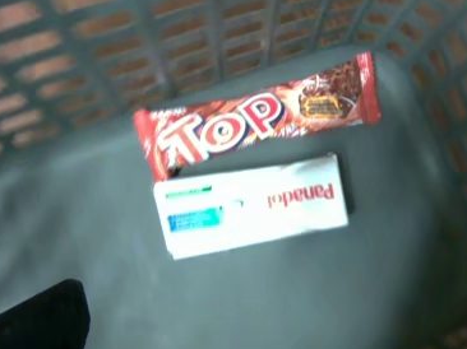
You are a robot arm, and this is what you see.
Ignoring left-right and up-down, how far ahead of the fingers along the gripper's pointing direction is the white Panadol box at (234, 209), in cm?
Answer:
16.2 centimeters
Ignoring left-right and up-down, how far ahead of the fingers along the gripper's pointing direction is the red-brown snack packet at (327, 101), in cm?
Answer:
22.5 centimeters
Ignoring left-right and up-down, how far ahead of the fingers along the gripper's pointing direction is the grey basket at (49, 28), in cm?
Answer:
11.7 centimeters
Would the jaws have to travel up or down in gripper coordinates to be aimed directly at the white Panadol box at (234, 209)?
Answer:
down
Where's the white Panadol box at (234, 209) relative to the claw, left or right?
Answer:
left
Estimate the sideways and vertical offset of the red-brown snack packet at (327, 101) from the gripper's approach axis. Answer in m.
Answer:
0.033 meters to the right, 0.027 meters down
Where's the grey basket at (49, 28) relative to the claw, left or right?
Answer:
left
